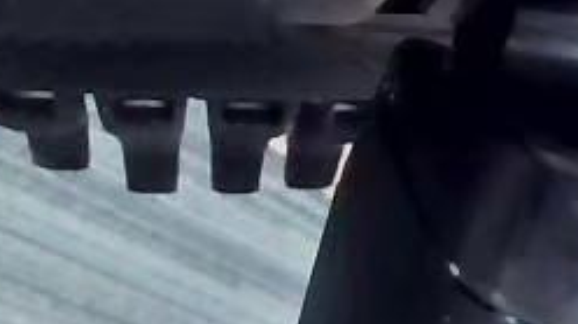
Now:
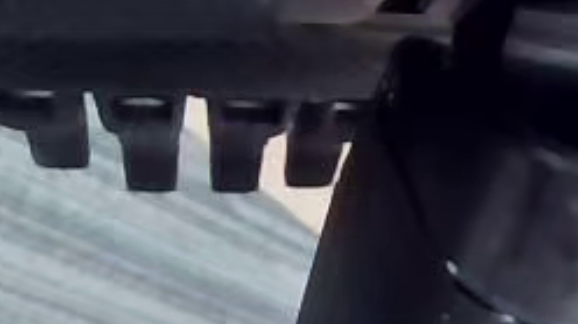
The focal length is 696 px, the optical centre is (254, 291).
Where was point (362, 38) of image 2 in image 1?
on the gripper
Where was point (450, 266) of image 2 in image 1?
on the gripper
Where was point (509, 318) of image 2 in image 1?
on the gripper
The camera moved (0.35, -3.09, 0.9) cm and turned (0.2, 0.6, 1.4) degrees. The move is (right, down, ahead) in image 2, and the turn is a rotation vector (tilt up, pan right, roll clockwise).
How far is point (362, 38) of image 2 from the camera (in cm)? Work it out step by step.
In image 1: it moves with the camera, so can't triangulate
Estimated depth ≈ 7.6 cm
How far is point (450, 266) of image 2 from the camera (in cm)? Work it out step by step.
In image 1: it moves with the camera, so can't triangulate
Estimated depth ≈ 4.2 cm
